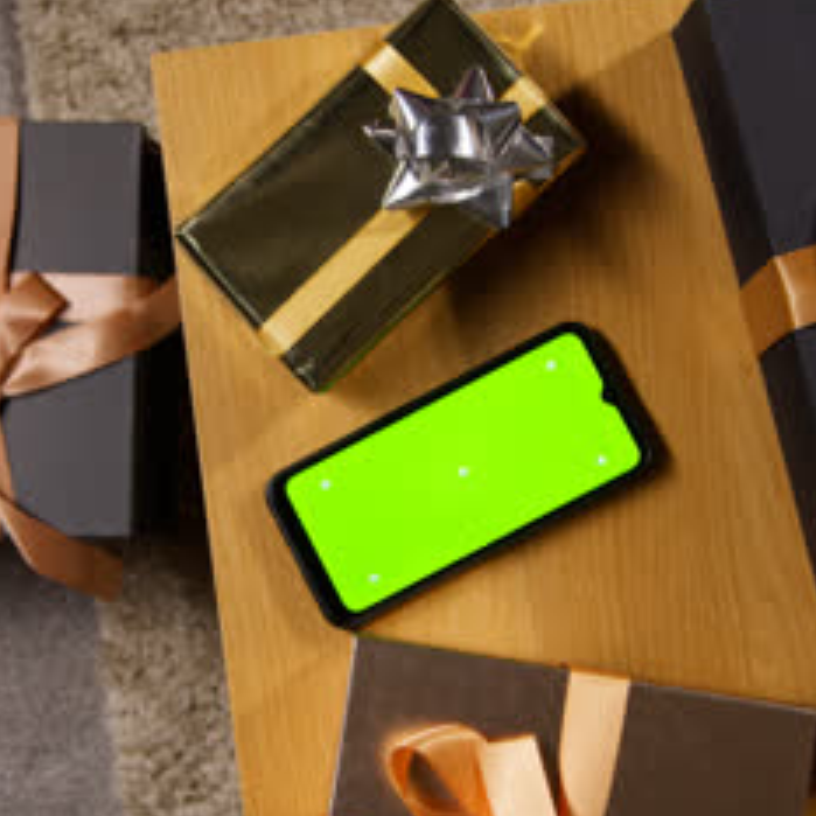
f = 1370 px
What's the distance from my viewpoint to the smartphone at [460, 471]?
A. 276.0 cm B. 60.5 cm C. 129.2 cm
B

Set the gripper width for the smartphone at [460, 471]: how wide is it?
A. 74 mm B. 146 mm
A

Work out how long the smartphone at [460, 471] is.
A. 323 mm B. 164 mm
B

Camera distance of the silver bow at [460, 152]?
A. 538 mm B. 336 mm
A

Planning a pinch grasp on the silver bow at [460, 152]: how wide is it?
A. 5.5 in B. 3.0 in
B

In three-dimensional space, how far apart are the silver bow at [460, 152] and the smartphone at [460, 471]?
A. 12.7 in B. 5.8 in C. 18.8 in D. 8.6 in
B

